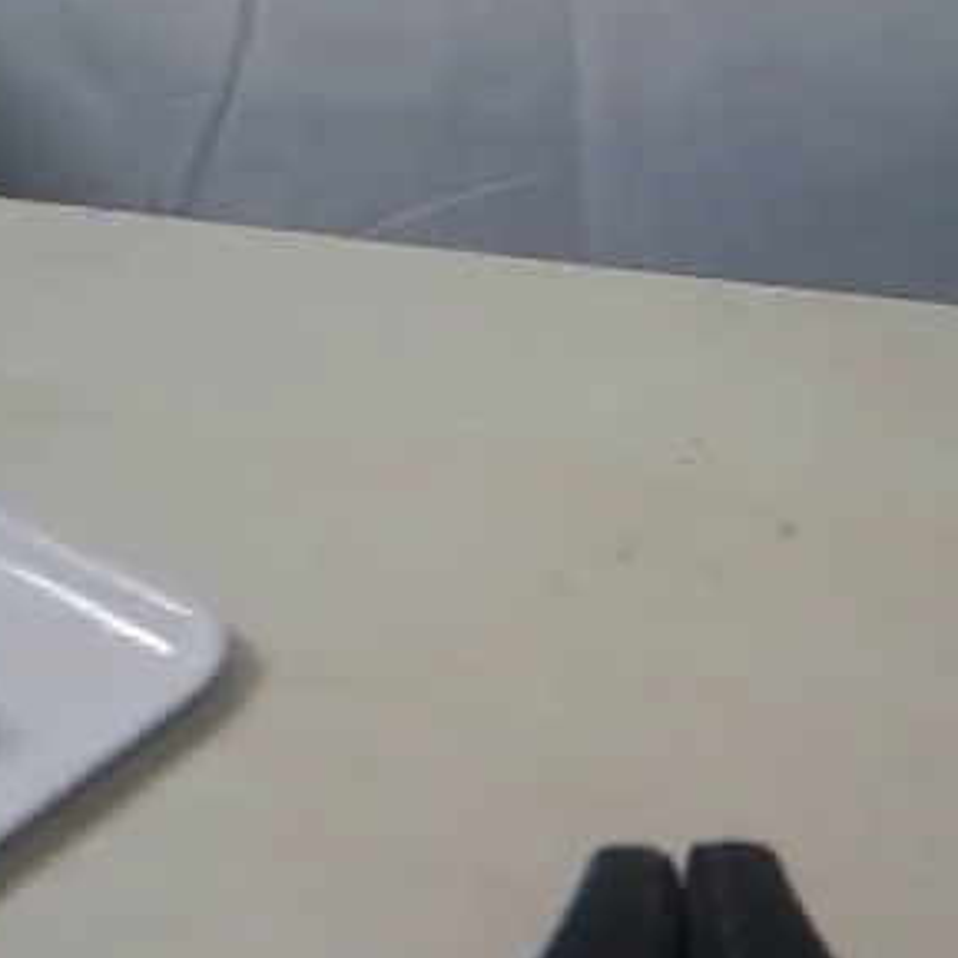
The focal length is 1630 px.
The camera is 34.4 cm above the tabletop.
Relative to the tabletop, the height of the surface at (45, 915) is 0.0 cm.
